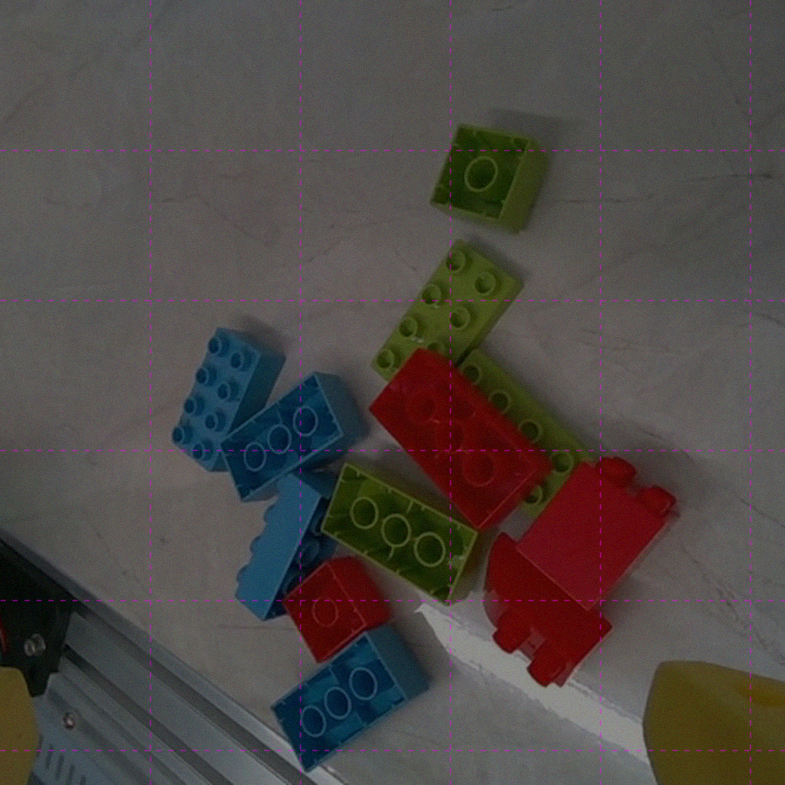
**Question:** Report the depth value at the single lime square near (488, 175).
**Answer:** Around 27.4 centimetres.

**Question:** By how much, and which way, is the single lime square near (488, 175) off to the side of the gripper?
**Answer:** My estimate is 6.0 centimetres to the right.

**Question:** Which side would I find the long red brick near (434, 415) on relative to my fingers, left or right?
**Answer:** My answer: right.

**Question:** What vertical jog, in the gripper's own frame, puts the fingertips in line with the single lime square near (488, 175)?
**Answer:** Offset is 4.0 centimetres up.

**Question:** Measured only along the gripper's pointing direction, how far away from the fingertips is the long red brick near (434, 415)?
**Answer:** About 17.1 centimetres, forward only.

